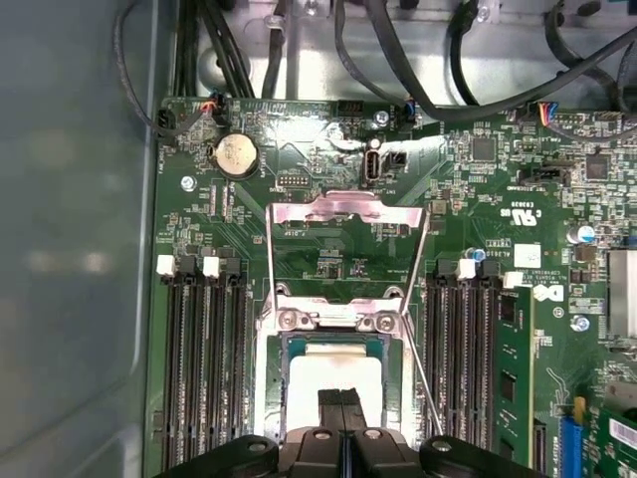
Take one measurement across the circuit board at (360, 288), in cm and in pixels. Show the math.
True size ≈ 22.4 cm
Endpoints: (152, 288), (606, 288)
Size in pixels = 606 - 152 = 454 px
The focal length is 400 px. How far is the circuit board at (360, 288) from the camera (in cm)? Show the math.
Depth = focal length · true size / size in pixels = 400 · 22.4 / 454 = 19.7 cm
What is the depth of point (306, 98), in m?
0.211
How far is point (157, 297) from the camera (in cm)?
19.0
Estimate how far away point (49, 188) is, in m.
0.119
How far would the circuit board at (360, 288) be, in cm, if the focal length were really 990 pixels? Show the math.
Depth = focal length · true size / size in pixels = 990 · 22.4 / 454 = 48.8 cm
